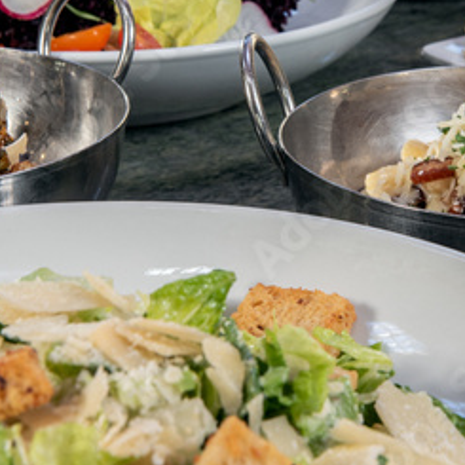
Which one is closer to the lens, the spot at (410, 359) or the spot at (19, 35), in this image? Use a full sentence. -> Depth-wise, of the spot at (410, 359) and the spot at (19, 35), the nearer is the spot at (410, 359).
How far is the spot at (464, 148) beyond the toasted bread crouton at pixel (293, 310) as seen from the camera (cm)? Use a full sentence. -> Taking the toasted bread crouton at pixel (293, 310) as the reference, the spot at (464, 148) is farther away by 8.3 centimetres.
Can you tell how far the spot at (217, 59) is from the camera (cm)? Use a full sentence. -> Looking through the camera, the spot at (217, 59) is about 61.4 centimetres away.
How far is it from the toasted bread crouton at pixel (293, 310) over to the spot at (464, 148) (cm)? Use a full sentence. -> The distance separating the toasted bread crouton at pixel (293, 310) and the spot at (464, 148) is roughly 10.6 centimetres.
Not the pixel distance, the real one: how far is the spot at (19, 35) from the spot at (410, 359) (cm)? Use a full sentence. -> The spot at (19, 35) and the spot at (410, 359) are 31.4 centimetres apart.
